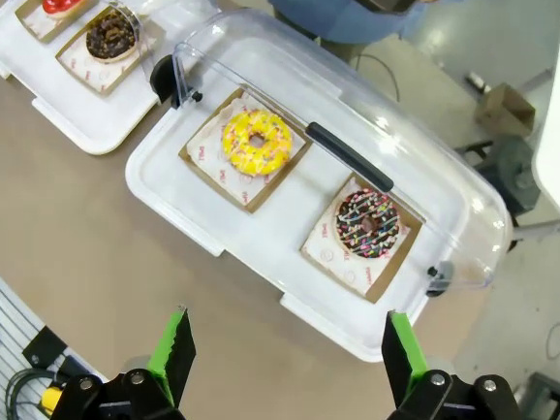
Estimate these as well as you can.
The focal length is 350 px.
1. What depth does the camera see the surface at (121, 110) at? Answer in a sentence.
The image puts the surface at (121, 110) at a depth of 474 millimetres.
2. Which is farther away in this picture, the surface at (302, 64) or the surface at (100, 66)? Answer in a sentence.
Of the surface at (302, 64) and the surface at (100, 66), the one farther from the camera is the surface at (100, 66).
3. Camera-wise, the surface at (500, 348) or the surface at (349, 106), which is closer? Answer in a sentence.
Out of the surface at (500, 348) and the surface at (349, 106), closest to the camera is the surface at (349, 106).
